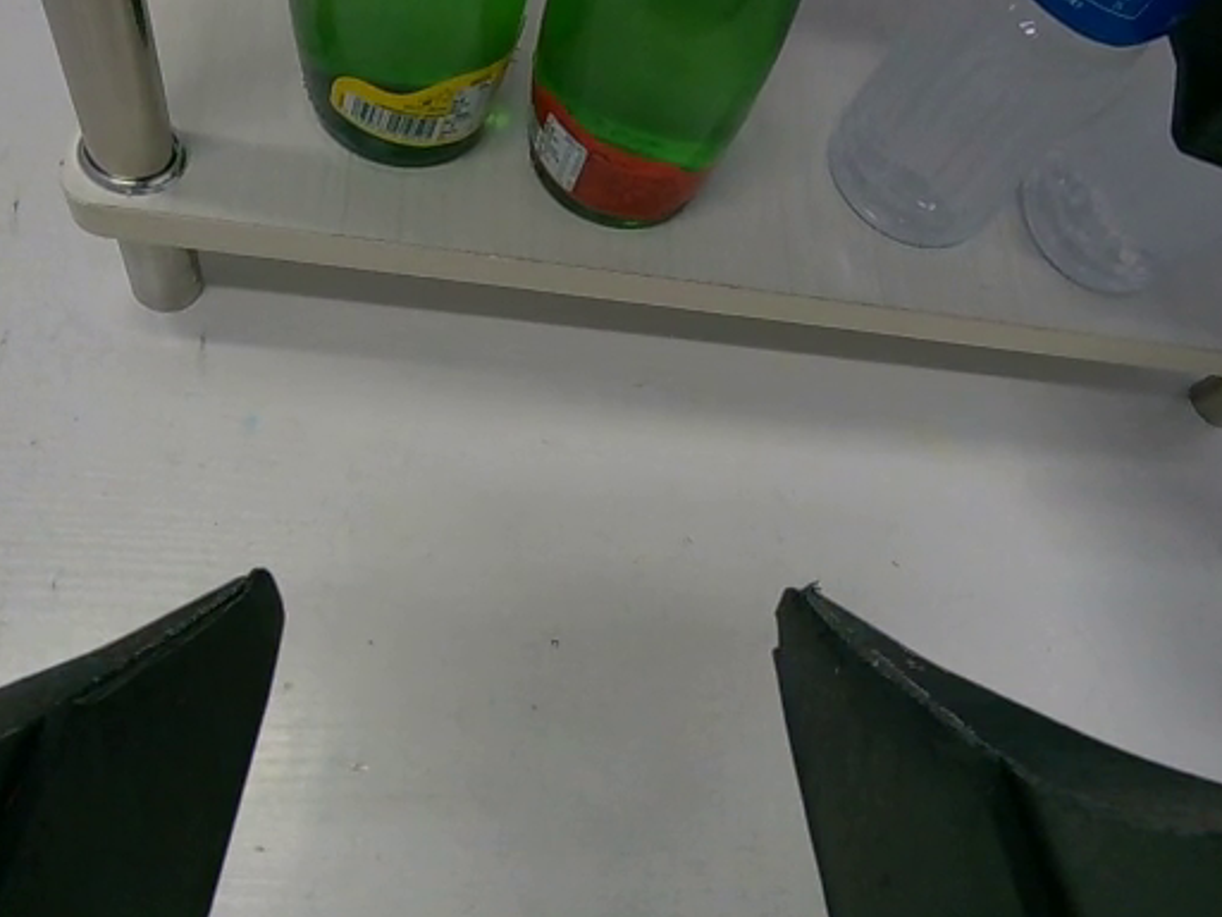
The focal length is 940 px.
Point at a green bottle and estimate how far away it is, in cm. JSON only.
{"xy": [669, 15], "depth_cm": 23.9}
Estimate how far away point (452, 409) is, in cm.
34.5
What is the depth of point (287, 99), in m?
0.302
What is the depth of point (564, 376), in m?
0.361
